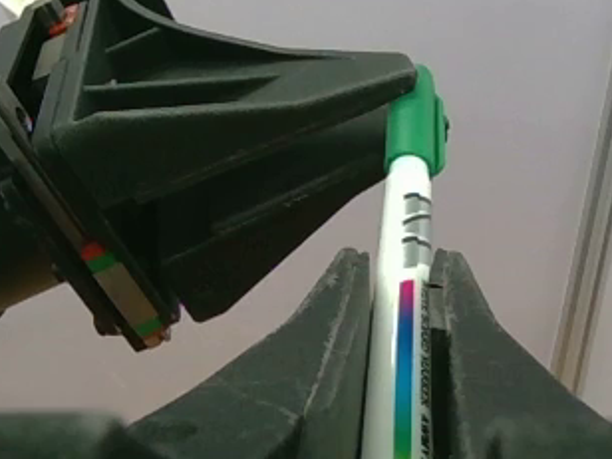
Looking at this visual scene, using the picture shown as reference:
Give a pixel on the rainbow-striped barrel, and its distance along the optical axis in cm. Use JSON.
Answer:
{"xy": [404, 374], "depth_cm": 11.4}

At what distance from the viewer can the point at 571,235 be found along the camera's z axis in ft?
2.927

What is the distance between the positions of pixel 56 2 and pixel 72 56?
3.4cm

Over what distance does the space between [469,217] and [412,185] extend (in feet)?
2.224

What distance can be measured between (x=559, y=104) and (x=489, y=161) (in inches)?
3.90

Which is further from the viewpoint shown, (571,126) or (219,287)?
(571,126)

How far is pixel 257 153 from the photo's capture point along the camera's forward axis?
19.8cm

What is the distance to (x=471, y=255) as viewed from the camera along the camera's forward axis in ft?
2.755

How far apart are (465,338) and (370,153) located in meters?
0.111

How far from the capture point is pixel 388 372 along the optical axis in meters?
0.115

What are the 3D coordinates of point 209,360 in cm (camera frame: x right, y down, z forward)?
(-7.6, 10.7, 74.3)

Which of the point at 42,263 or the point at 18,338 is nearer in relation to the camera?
the point at 42,263

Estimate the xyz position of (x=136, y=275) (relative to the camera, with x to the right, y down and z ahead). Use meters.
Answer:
(-0.039, 0.010, 0.212)

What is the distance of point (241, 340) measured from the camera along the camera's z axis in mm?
751

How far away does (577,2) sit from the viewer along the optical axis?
799 mm

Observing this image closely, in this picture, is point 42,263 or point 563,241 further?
point 563,241

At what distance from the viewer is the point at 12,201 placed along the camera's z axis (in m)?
0.198

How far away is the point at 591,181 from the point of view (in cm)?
88.2
